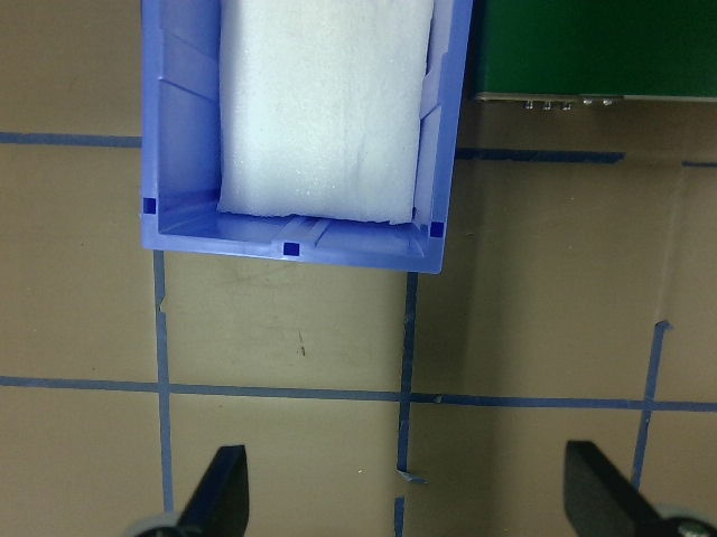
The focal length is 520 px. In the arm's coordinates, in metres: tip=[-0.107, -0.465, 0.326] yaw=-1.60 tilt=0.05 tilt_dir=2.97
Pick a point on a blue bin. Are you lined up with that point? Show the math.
Blue bin: at (183, 220)
Where the gripper would land: (379, 274)
Gap right in the image ≈ -0.146 m
Gap up in the image ≈ 0.061 m
Image right, in the arm's axes = (cos(yaw), sin(yaw)) = (cos(-1.60), sin(-1.60)) = (-0.029, -1.000)
Image up, in the arm's axes = (-sin(yaw), cos(yaw)) = (1.000, -0.029)
Move = gap right * image right + gap up * image up = -0.146 * (-0.029, -1.000) + 0.061 * (1.000, -0.029) = (0.065, 0.144) m
Target = tip + move = (-0.107, -0.465) + (0.065, 0.144) = (-0.042, -0.321) m
Distance to move = sqrt(0.065^2 + 0.144^2) = 0.158 m
Lined up (within 0.02 m)? 0.158 >= 0.02, so no
